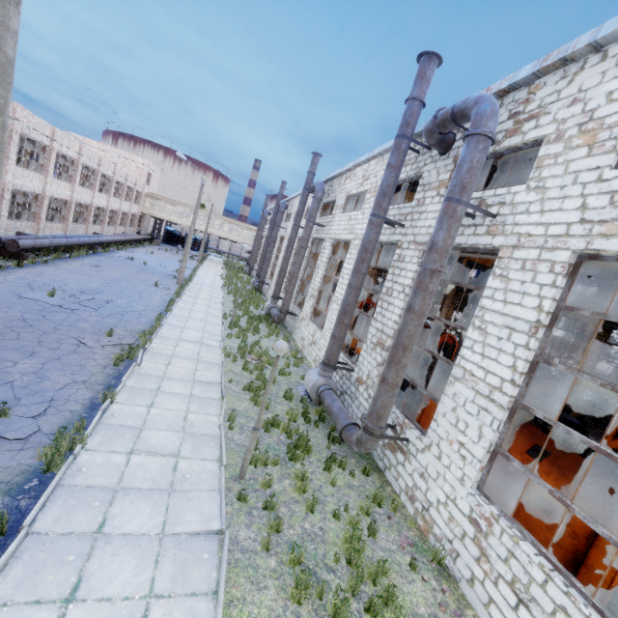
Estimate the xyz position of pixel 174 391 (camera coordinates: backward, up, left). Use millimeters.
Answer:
(-10062, -2689, 4387)

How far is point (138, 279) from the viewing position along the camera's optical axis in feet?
78.4

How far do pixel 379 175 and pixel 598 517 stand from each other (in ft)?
44.6

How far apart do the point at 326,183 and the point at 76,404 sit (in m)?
18.5

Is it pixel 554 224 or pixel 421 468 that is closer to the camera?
pixel 554 224

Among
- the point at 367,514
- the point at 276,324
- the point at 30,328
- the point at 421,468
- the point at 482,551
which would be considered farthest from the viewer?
the point at 276,324

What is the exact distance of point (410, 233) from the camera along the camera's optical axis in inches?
428

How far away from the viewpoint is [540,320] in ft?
19.7

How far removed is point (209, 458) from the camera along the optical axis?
7.62 m

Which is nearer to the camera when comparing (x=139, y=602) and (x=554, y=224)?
(x=139, y=602)

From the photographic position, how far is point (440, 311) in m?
33.4

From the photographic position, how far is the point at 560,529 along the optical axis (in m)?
7.10

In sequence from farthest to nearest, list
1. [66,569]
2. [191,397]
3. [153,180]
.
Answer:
[153,180] > [191,397] > [66,569]

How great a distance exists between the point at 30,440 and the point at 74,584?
11.5ft

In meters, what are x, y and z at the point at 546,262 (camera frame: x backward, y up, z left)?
(-6.17, 0.94, -4.73)

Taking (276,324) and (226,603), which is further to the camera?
(276,324)

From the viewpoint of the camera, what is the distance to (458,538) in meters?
6.51

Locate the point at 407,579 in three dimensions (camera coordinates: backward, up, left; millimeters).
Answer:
(-6047, -5300, -1937)

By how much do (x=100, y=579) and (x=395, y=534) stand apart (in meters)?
5.75

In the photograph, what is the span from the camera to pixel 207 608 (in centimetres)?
460

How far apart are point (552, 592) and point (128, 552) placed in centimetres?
676

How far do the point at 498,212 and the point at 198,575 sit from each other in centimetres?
959

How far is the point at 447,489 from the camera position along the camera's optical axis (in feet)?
23.1
